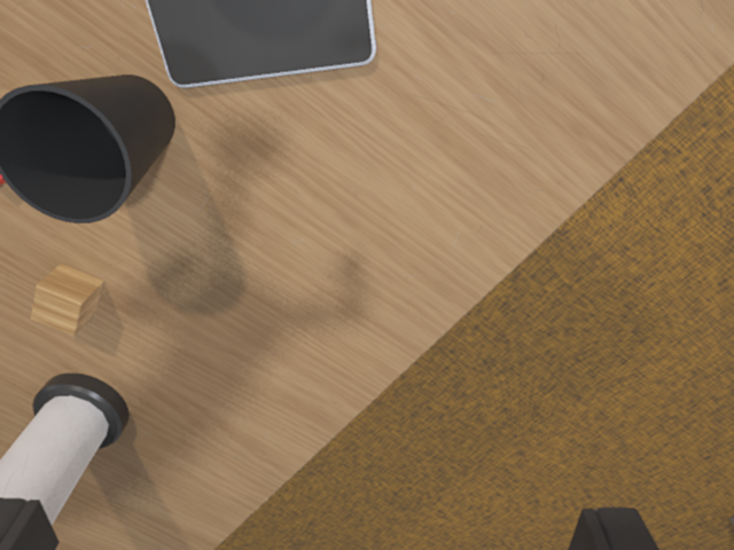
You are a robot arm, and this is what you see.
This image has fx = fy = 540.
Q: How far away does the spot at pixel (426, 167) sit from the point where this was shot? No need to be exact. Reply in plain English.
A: The distance from the camera to the spot at pixel (426, 167) comes out to 40 centimetres.
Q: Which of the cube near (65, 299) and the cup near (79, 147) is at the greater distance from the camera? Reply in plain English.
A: Looking at the cube near (65, 299) and the cup near (79, 147), the one further back is the cube.
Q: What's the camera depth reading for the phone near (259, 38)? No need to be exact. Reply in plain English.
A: The depth of the phone near (259, 38) is 36 centimetres.
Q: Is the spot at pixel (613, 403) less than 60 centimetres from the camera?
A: Nope
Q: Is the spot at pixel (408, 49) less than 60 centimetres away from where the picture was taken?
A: Yep
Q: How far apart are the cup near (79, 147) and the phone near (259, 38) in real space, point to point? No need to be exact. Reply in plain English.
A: The actual distance between the cup near (79, 147) and the phone near (259, 38) is close to 15 centimetres.
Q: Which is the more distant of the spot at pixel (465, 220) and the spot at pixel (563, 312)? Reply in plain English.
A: Of the spot at pixel (465, 220) and the spot at pixel (563, 312), the more distant from the viewpoint is the spot at pixel (563, 312).
